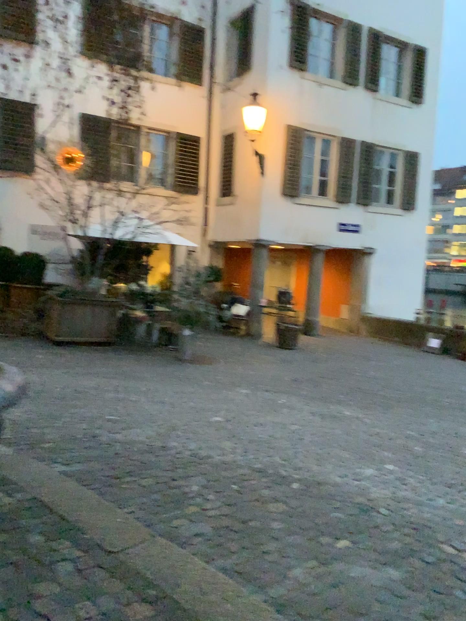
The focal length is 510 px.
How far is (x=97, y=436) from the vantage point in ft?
13.7

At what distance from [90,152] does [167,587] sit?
9.31ft

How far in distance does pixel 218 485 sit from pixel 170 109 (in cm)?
250

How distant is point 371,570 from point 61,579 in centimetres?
153

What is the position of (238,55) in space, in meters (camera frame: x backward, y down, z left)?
(-2.98, -1.44, -0.03)

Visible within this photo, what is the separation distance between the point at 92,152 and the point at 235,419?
108 inches

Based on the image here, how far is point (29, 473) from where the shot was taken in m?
3.18

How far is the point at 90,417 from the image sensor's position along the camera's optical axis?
4.66 meters

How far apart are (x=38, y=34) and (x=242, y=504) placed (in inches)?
133

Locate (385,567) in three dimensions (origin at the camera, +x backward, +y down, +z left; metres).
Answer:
(-2.67, 1.37, -0.80)

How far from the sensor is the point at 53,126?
3.61 metres

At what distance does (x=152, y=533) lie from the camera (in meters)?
2.82

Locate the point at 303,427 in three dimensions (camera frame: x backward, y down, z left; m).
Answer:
(-4.88, 1.17, -0.68)

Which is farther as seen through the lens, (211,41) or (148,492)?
(148,492)

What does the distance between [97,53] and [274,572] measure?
11.2 ft

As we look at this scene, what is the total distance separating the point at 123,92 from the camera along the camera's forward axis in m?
3.51

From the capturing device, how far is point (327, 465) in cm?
395

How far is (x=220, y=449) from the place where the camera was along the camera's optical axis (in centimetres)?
416

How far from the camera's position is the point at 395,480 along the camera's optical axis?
3.73 metres
